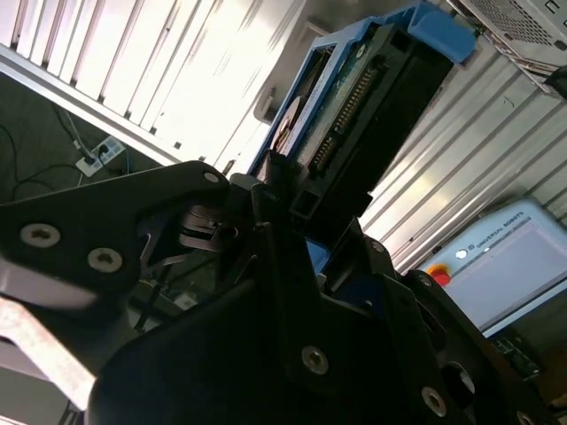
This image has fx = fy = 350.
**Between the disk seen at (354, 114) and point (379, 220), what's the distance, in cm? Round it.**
48

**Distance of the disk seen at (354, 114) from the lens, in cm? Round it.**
11

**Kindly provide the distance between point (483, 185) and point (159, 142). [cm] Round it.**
49

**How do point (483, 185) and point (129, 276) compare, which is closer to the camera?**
point (129, 276)

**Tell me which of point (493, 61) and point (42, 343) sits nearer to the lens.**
point (42, 343)

